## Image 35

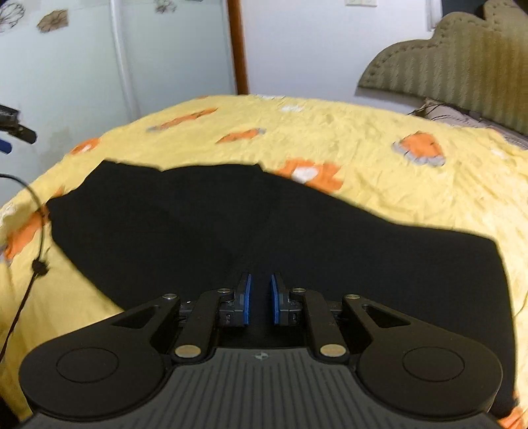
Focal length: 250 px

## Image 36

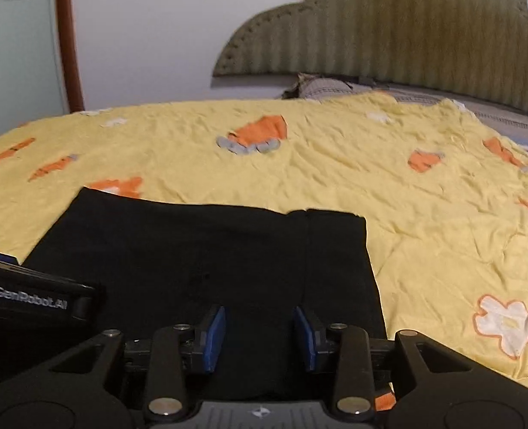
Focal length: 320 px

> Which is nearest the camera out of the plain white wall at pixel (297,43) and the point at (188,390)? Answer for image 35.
The point at (188,390).
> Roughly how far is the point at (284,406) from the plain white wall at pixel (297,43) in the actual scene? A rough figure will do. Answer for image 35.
1548mm.
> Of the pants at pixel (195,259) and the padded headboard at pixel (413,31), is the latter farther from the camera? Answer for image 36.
Yes.
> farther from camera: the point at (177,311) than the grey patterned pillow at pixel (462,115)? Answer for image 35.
No.
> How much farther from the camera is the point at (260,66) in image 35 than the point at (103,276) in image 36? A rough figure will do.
1133mm.
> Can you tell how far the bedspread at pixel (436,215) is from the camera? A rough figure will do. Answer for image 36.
296mm.
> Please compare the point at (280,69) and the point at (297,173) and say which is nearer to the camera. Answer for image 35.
The point at (297,173).
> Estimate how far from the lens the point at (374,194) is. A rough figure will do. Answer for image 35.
303mm.
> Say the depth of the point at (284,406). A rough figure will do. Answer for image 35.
38mm.
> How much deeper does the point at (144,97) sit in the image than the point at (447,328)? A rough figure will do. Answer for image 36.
1235mm.
